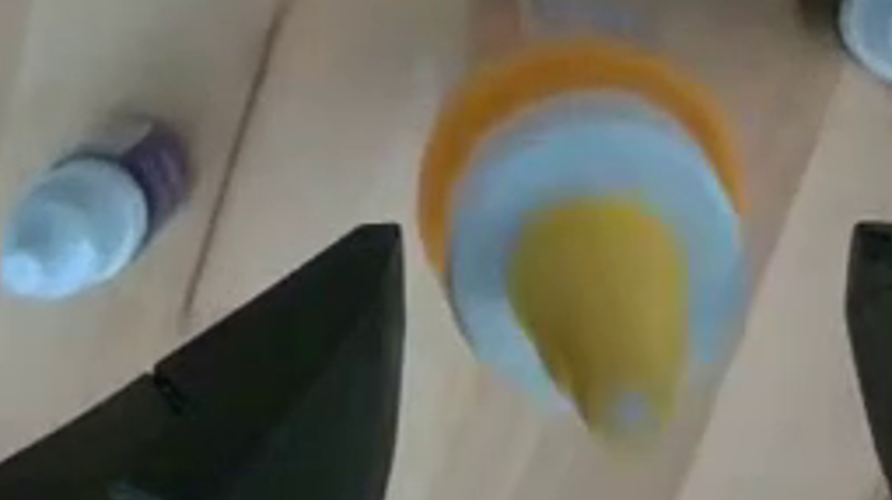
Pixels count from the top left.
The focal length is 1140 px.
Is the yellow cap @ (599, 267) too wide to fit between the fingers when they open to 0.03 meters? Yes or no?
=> no
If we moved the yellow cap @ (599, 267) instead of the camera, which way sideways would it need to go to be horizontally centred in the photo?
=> left
